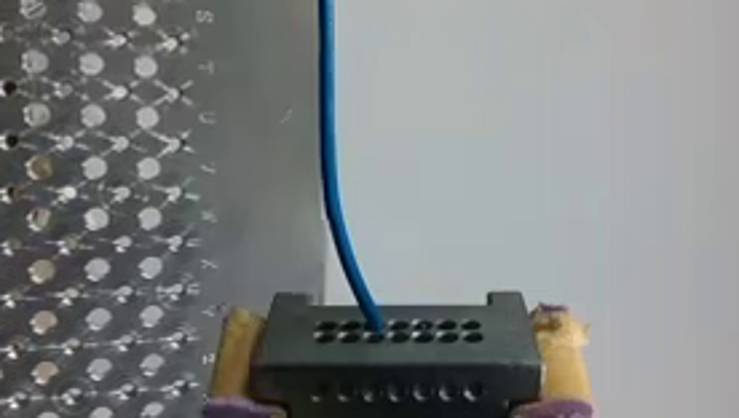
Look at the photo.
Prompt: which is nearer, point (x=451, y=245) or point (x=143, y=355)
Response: point (x=143, y=355)

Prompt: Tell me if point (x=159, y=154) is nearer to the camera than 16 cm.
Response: no

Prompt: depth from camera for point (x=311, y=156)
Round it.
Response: 34 cm

